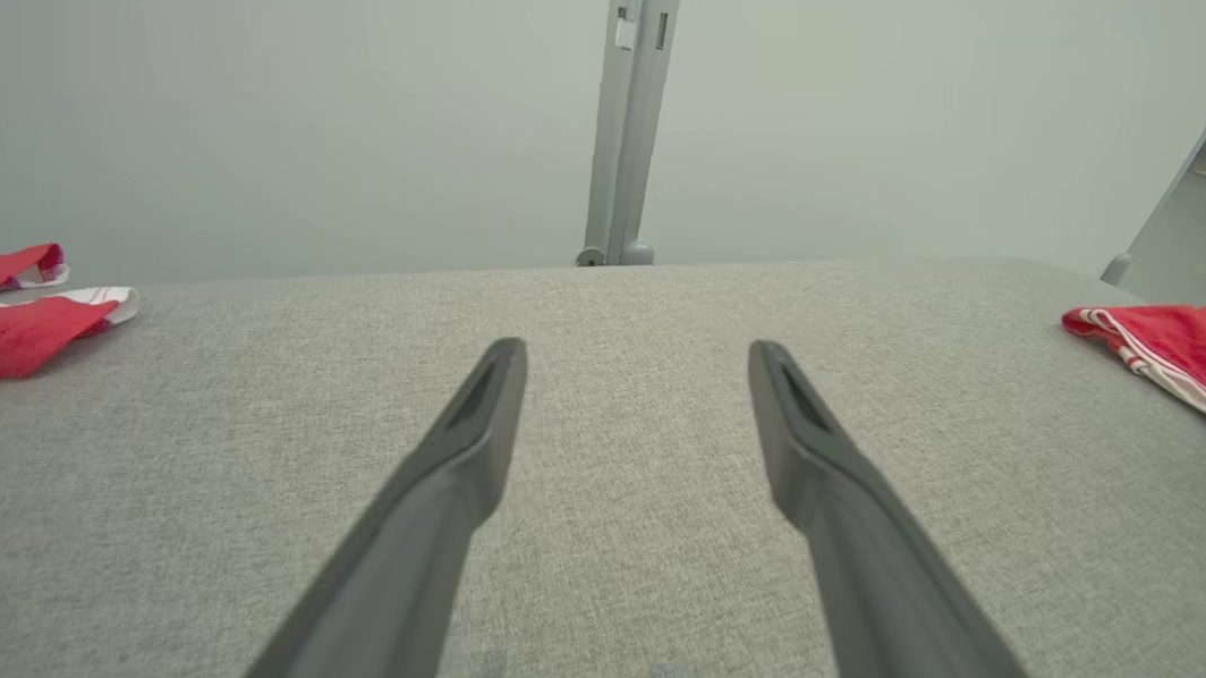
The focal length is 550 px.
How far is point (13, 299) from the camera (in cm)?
27.7
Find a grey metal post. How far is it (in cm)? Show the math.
Pixel: (633, 98)
Endpoints: (598, 98), (661, 105)
Span in pixels = sqrt((661 - 598)^2 + (105 - 98)^2) = 63 px
True span ≈ 7.3 cm
Distance from the camera = focal length * true span / span in pixels = 550 * 7.3 / 63 = 63.7 cm
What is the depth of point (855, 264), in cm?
44.9
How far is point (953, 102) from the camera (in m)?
0.735
